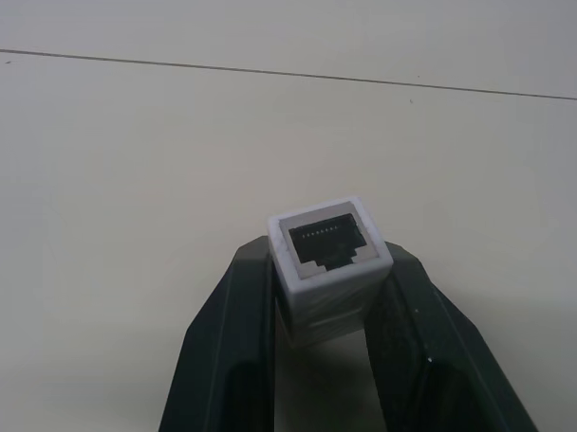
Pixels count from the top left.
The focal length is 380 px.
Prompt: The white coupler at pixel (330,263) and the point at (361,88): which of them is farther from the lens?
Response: the point at (361,88)

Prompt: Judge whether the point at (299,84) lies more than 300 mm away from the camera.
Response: no

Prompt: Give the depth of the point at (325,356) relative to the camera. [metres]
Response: approx. 0.087 m

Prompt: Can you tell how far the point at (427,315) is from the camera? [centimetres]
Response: approx. 6.4 cm

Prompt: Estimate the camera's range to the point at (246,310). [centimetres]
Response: approx. 6.4 cm

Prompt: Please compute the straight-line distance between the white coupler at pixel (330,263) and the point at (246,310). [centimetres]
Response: approx. 1.8 cm

